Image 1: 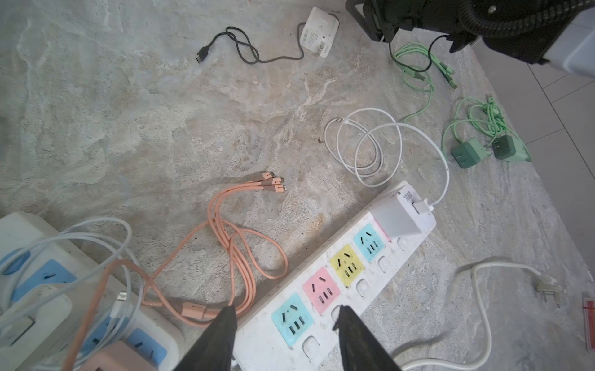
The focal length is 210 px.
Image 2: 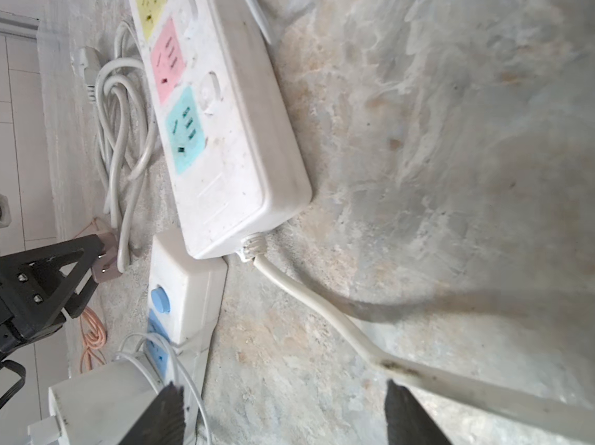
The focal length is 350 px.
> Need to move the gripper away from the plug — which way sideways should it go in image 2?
right
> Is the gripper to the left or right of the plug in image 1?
right
